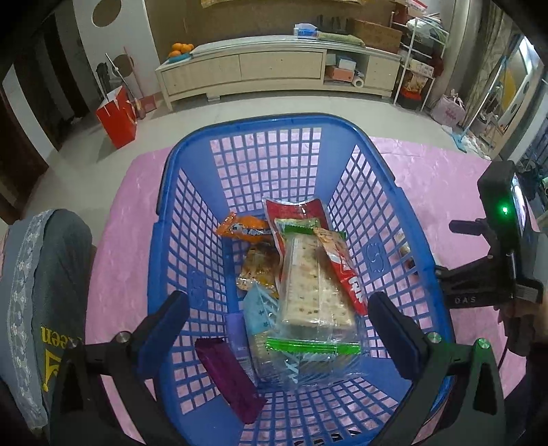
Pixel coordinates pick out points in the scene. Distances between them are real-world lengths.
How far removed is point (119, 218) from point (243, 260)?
23.6cm

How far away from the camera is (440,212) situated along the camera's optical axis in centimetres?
27.7

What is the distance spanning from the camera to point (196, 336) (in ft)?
0.452

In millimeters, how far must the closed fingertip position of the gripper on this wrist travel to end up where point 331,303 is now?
52

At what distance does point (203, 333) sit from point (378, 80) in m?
1.744

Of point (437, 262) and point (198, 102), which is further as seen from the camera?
point (198, 102)

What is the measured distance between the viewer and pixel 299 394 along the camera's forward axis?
15.3 centimetres

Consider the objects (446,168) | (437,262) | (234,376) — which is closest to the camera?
(234,376)

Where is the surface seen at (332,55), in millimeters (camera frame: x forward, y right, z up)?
(1023, 370, 1180)

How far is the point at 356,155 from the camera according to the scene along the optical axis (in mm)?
189

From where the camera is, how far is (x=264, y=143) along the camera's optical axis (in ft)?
0.639

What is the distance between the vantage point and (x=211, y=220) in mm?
229

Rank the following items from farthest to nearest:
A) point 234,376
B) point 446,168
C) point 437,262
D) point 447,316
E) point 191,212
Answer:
point 446,168 > point 437,262 > point 191,212 > point 234,376 > point 447,316

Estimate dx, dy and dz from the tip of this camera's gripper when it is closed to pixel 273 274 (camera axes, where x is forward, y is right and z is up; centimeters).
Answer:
(10.0, -0.4, -1.5)

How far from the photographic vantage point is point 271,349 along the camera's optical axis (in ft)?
0.423

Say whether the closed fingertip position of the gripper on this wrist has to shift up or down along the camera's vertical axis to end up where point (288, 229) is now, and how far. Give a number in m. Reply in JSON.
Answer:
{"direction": "up", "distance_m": 0.036}

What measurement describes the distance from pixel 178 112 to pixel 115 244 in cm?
136.6

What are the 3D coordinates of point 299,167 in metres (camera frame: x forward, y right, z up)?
(0.228, 0.024, 0.070)

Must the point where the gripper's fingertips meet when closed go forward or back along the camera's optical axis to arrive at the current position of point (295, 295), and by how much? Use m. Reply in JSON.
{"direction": "forward", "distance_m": 0.027}

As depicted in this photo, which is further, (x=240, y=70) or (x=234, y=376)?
(x=240, y=70)

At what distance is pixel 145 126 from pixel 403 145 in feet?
5.243

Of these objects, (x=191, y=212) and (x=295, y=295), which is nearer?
(x=295, y=295)

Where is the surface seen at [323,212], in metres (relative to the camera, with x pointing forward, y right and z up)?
(0.251, 0.056, 0.022)

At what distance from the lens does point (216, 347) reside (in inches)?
5.77

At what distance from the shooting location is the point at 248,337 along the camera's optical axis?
163 mm

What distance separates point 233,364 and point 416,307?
15.2 cm

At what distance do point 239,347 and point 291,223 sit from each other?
0.469 ft
